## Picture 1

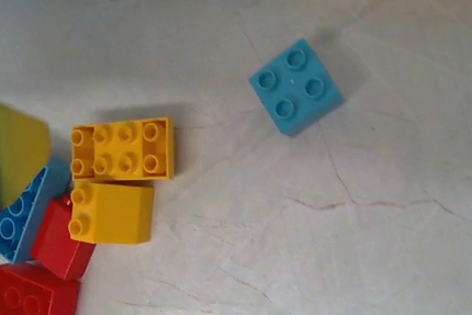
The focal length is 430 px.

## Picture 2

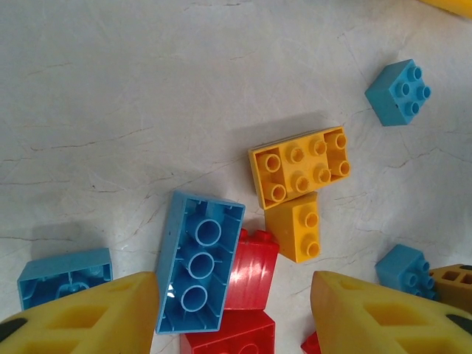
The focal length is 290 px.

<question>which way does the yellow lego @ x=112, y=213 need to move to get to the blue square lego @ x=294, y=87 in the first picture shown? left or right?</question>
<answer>right</answer>
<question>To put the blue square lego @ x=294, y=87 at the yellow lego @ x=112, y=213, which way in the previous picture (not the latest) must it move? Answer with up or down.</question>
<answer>down</answer>
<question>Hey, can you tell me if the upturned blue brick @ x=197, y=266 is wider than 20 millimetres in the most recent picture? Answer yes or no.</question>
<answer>yes</answer>
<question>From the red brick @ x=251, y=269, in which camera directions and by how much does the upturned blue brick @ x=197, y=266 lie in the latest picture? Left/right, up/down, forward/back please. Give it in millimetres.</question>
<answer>27 millimetres left, then 7 millimetres up, then 17 millimetres back</answer>
